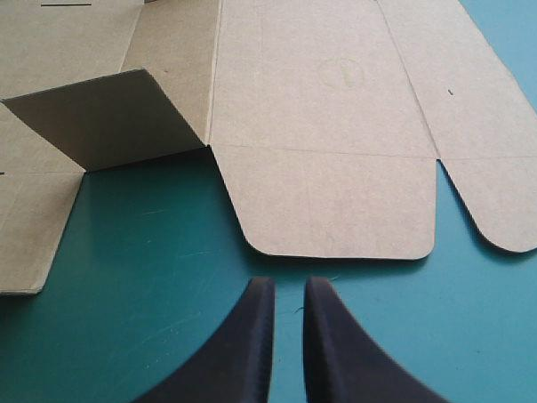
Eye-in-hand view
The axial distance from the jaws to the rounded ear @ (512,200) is 19.6 cm.
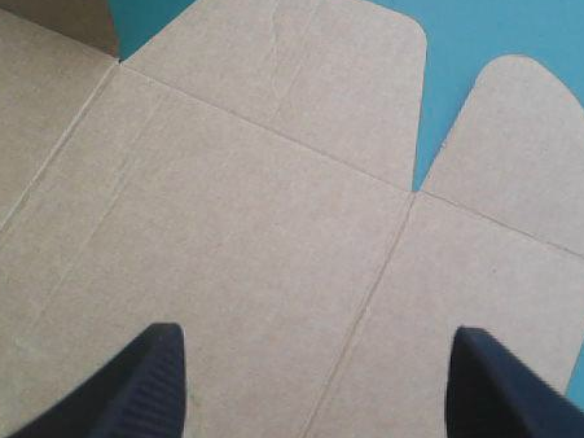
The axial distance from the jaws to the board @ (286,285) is 17.7 cm.
